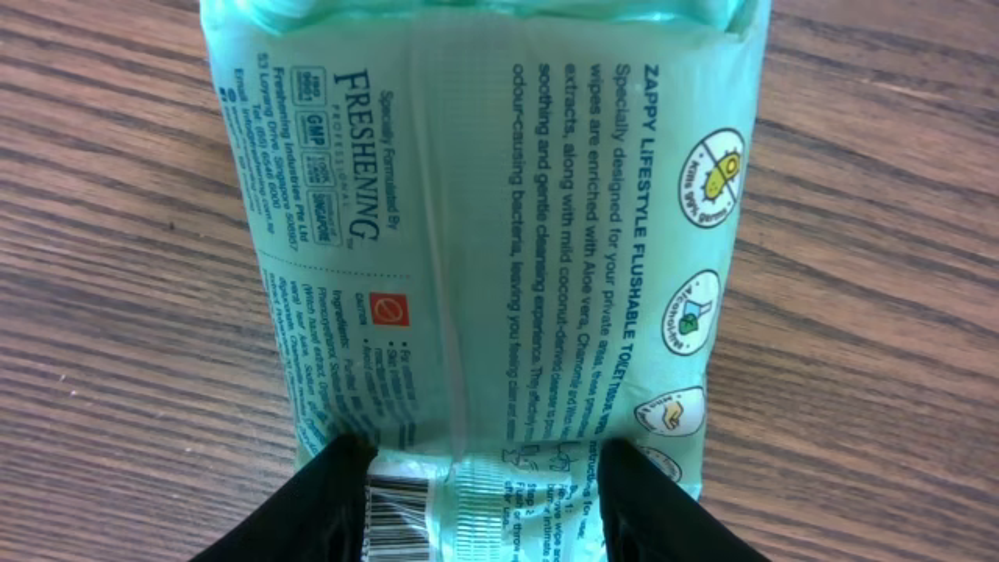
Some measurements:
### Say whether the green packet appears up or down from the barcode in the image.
up

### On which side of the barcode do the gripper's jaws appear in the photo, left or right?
right

